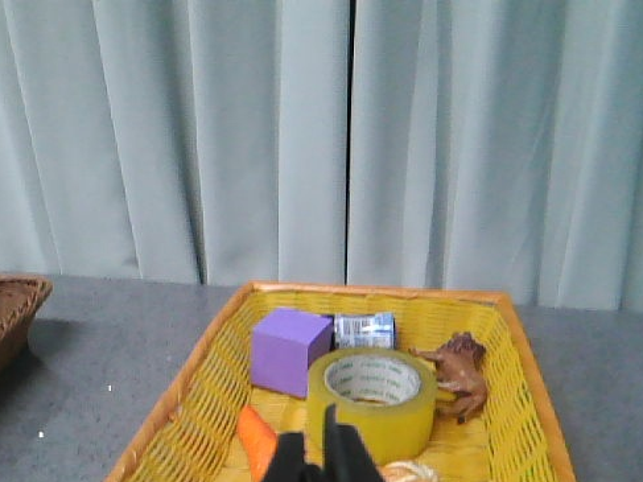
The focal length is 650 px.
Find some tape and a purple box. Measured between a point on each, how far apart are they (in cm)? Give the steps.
Tape: pixel (380, 390), depth ≈ 59.1 cm
Purple box: pixel (289, 337), depth ≈ 58.8 cm
Gap across the image ≈ 9.6 cm
Depth gap = 59.1 - 58.8 = 0.3 cm
Total distance = √(gap across the image² + depth gap²) = √(9.6² + 0.3²) = 9.6 cm
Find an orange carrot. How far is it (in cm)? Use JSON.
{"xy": [256, 436], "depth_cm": 50.2}
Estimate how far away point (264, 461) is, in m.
0.461
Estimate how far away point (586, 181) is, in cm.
72.9
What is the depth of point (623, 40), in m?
0.659
